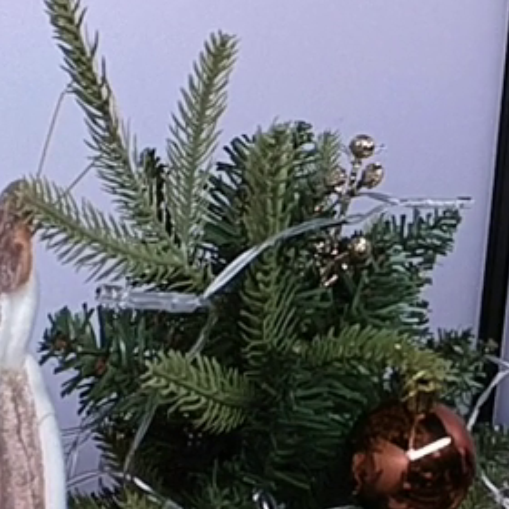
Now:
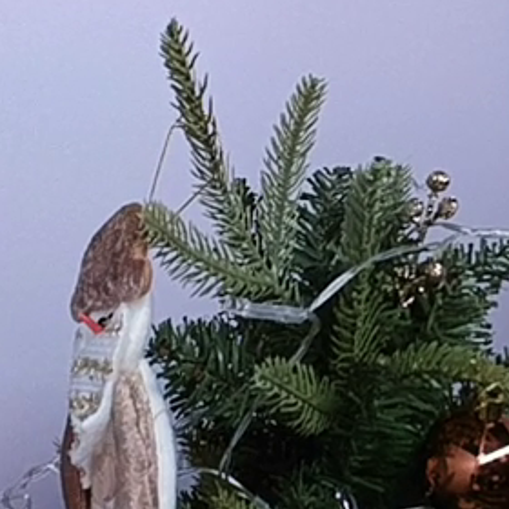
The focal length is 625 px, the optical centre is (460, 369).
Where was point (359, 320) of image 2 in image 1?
[268, 304]
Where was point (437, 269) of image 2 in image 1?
[361, 244]
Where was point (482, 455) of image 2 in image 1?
[412, 450]
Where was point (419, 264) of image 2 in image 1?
[342, 239]
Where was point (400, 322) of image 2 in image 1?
[321, 304]
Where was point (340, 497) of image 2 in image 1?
[259, 499]
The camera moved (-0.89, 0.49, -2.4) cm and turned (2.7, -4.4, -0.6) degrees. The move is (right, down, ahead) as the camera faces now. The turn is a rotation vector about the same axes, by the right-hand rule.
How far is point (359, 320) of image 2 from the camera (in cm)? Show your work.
Match in image 1: (268, 304)
Lens distortion: too large to triangulate
Estimated depth ~ 21.0 cm
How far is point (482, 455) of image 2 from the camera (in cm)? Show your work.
Match in image 1: (412, 450)
Lens distortion: small
With the camera's turn undone = (412, 450) rotated by (-2.7, 4.4, 0.6) degrees = (459, 480)
Shift in y = 480 - 455 = 25 px
Pixels from centre = 480 - 369 = 111 px
Depth = (focal length * move down - pixels from centre * move ahead) / shift = (625 * 0.49 - 111 * (-2.4)) / 25 = (306.25 - (-266.4)) / 25 = 572.65 / 25 = 22.9 cm
